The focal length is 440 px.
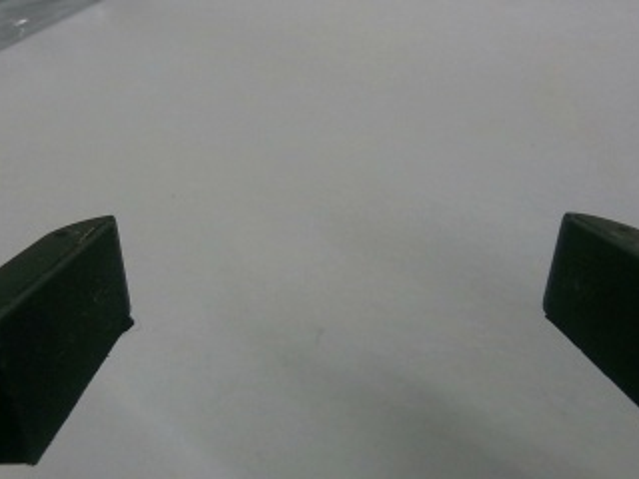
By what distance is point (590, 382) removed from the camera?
0.438 feet

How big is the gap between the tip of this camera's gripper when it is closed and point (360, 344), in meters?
0.047

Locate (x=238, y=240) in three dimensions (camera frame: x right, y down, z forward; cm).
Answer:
(-3.5, 0.0, 18.4)

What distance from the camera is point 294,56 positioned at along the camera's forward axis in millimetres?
286

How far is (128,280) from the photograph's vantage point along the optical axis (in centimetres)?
17.5

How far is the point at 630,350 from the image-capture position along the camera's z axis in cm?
7.6

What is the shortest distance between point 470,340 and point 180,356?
99 mm

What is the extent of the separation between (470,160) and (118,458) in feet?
0.600

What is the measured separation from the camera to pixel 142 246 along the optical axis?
0.186 m

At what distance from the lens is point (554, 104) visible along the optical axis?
22.7 cm

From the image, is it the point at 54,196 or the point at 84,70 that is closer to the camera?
the point at 54,196

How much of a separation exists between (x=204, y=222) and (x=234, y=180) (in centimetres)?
2.9

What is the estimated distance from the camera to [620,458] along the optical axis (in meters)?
0.120

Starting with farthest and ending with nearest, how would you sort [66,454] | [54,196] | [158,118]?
[158,118] > [54,196] > [66,454]

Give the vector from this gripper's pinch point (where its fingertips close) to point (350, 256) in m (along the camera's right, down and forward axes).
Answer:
(0.007, 0.000, 0.061)

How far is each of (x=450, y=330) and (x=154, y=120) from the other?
20.0 centimetres

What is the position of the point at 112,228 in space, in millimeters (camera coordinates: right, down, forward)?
(-40, -2, 83)

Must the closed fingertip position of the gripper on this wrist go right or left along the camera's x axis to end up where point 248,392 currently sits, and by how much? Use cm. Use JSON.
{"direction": "left", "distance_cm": 2.8}

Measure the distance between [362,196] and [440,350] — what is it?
7.8 cm

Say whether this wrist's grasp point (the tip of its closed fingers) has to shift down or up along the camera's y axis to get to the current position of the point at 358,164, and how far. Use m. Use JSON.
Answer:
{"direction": "up", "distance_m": 0.042}

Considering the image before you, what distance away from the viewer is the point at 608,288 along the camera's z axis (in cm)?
7.9

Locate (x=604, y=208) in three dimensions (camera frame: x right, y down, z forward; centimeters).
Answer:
(11.4, -1.2, 17.8)

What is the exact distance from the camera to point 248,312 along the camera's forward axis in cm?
16.0

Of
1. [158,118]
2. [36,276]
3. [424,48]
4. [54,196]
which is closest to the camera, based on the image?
[36,276]

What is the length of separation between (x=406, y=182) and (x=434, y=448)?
0.113m

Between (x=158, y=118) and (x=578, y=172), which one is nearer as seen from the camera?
(x=578, y=172)
